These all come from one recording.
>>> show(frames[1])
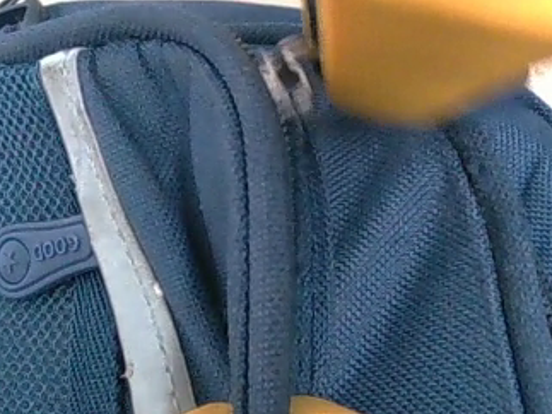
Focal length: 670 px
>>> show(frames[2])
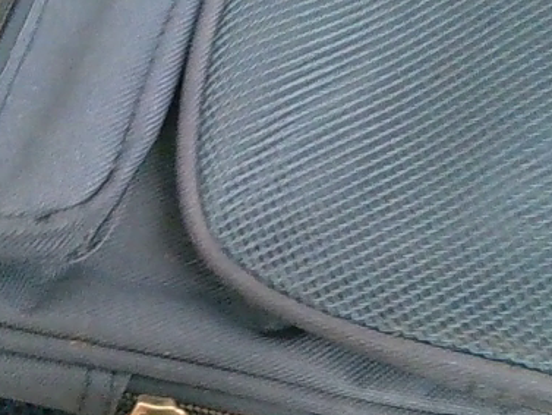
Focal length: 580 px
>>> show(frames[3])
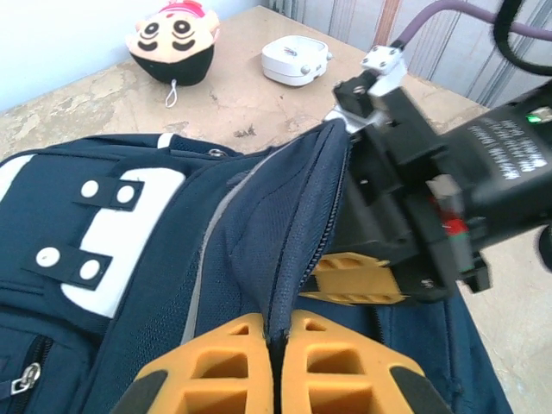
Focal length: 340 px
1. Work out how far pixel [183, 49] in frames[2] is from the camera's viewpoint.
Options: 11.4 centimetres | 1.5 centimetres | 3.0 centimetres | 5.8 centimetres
11.4 centimetres
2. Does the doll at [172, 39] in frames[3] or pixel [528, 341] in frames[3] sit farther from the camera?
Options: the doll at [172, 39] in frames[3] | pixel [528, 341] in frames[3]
the doll at [172, 39] in frames[3]
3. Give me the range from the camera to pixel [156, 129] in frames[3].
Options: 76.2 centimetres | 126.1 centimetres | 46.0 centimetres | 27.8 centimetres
46.0 centimetres
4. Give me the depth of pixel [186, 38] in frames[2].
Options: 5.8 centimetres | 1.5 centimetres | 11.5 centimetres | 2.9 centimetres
11.5 centimetres
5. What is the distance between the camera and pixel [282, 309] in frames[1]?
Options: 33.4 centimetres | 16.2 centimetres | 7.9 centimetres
7.9 centimetres
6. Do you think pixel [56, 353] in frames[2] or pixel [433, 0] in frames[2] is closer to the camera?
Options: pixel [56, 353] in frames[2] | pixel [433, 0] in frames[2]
pixel [56, 353] in frames[2]
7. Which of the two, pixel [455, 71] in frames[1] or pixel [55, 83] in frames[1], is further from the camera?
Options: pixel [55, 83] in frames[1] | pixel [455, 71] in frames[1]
pixel [55, 83] in frames[1]
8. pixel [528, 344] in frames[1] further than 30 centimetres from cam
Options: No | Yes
No
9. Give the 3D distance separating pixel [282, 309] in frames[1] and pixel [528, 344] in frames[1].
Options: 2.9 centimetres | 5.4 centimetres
5.4 centimetres
